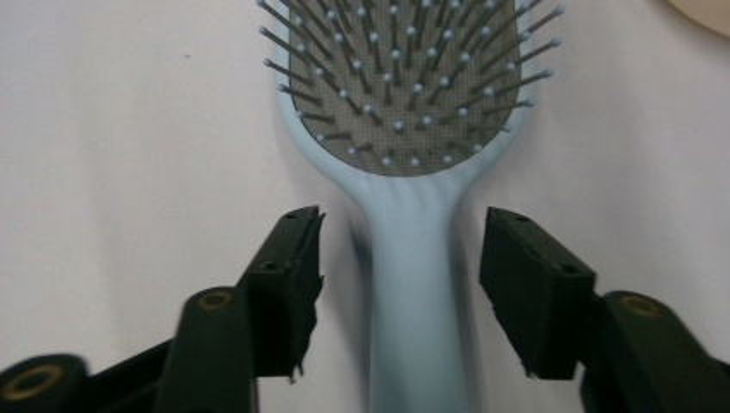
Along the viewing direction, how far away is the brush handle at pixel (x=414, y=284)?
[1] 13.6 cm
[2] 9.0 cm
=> 2
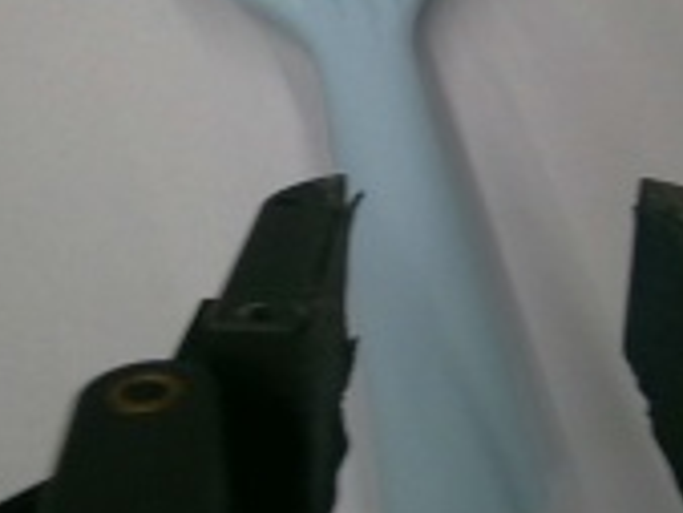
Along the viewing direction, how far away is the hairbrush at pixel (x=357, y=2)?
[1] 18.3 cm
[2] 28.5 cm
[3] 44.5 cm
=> 1
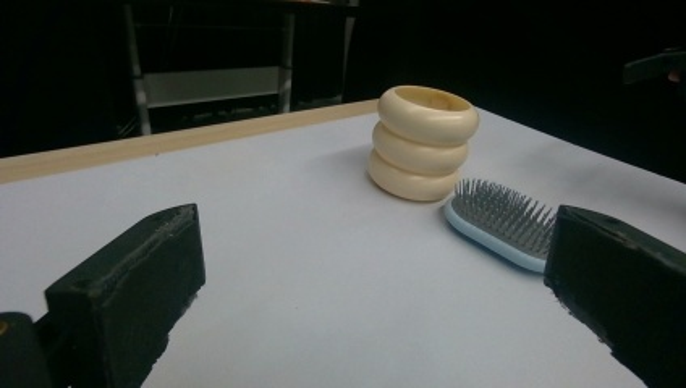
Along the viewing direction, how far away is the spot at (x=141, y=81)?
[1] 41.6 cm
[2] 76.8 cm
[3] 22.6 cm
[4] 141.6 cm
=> 4
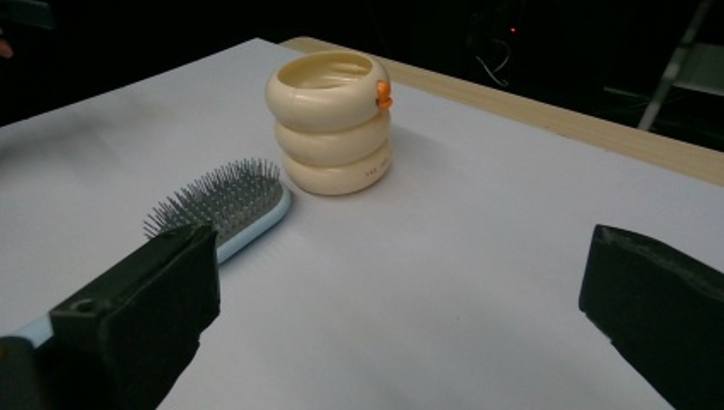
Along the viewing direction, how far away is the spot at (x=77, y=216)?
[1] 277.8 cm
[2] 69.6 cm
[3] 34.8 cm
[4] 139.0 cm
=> 3
